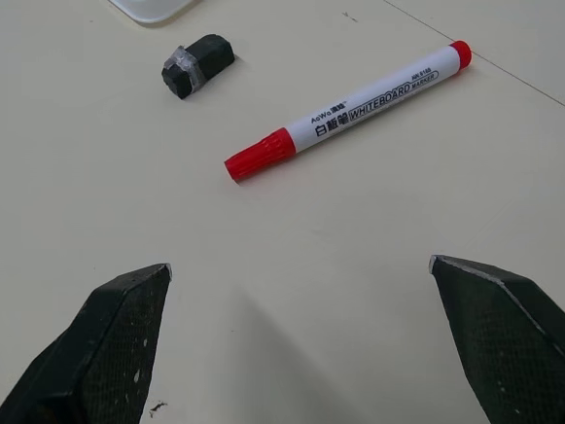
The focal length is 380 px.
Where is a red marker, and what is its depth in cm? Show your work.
Position in the image: (291, 140)
Edges: (228, 171), (470, 50)
Span in the image = sqrt((470 - 228)^2 + (171 - 50)^2) = 271 px
Real span: about 13.2 cm
Depth = focal length * real span / span in the image = 380 * 13.2 / 271 = 18.5 cm
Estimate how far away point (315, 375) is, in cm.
13.9
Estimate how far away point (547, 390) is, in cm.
6.1
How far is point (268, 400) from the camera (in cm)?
13.7
